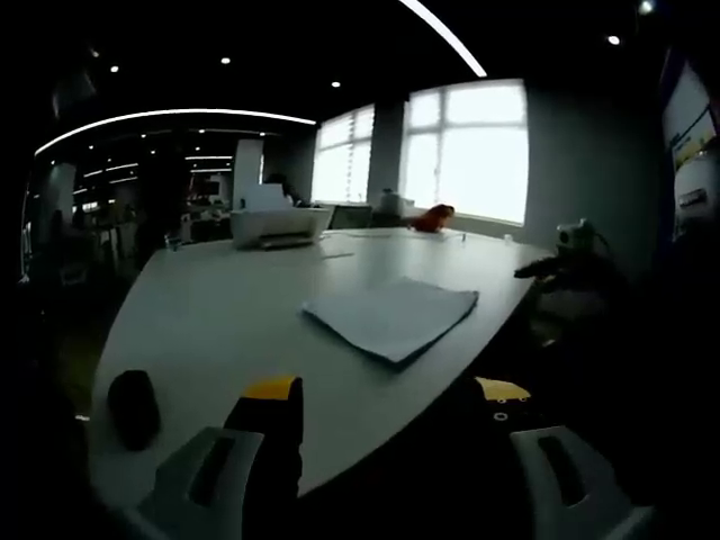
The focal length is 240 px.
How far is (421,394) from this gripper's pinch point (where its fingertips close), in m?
0.132

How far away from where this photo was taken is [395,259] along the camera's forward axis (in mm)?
805

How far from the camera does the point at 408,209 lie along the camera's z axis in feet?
8.965

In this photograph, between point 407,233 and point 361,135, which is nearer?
point 407,233

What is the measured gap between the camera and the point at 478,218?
243.6cm

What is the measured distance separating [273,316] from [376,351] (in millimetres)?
182

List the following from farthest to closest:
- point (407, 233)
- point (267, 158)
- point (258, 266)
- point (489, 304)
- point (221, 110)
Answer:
point (267, 158)
point (221, 110)
point (407, 233)
point (258, 266)
point (489, 304)

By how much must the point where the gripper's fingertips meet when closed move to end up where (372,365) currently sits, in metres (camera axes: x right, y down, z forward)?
(-0.007, 0.062, 0.141)

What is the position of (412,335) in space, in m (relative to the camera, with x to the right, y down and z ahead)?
(0.046, 0.095, 0.333)

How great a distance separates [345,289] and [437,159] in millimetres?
2716

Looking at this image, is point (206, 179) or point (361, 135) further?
point (206, 179)

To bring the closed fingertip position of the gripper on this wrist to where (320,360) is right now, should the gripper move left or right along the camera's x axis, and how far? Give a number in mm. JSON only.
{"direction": "left", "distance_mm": 70}

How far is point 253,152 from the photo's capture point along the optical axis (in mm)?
4593

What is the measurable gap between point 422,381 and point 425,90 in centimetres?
350.9

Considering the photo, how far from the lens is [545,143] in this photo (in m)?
1.732

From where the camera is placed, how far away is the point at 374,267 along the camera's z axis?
687 mm

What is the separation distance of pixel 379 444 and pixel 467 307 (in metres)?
0.329

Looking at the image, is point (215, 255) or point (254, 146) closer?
point (215, 255)

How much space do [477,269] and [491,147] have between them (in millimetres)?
2158

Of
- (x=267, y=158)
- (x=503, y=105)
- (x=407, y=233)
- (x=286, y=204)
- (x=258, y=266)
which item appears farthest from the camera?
(x=267, y=158)

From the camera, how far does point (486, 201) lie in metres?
2.356

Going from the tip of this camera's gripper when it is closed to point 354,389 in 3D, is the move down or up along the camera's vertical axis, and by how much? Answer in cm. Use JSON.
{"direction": "down", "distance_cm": 7.3}

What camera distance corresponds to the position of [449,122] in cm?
244.6

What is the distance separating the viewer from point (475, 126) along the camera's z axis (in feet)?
7.343

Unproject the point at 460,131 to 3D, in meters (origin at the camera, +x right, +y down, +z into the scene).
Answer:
(0.958, -1.663, 2.377)

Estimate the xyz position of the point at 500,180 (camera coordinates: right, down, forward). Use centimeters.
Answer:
(128.6, -96.4, 219.9)

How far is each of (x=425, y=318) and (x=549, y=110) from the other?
8.883ft
